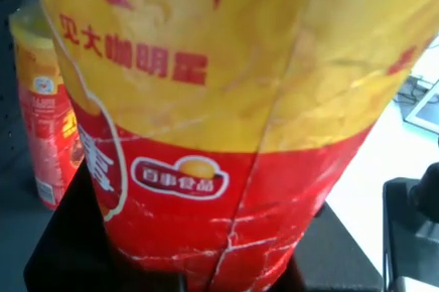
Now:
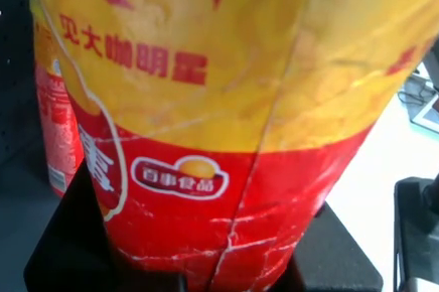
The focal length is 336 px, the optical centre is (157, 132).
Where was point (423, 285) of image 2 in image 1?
[411, 284]
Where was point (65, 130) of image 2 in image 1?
[50, 144]
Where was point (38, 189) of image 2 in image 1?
[28, 201]
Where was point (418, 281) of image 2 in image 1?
[406, 280]
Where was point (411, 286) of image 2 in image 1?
[399, 285]
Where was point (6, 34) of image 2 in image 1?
out of view
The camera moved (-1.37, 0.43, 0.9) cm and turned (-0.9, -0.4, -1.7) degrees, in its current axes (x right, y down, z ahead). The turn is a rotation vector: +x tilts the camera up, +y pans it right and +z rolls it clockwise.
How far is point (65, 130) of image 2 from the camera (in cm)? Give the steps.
Same point in image 1: (50, 144)
Lens distortion: small
With the camera's turn undone = (50, 144) rotated by (0.9, 0.4, 1.7) degrees = (52, 136)
Shift in x = 52 - 65 = -13 px
Pixels from centre = 52 - 157 = -105 px
Depth = (focal length × move right - pixels from centre × move ahead) / shift = (336 × (-1.37) - (-105) × 0.9) / (-13) = (-460.32 - (-94.5)) / (-13) = -365.82 / (-13) = 28.1 cm
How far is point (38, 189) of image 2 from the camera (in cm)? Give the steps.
Same point in image 1: (28, 201)
Lens distortion: small
With the camera's turn undone = (28, 201) rotated by (0.9, 0.4, 1.7) degrees = (29, 192)
Shift in x = 29 - 38 = -9 px, too small to triangulate
Estimated depth ≈ 35.6 cm
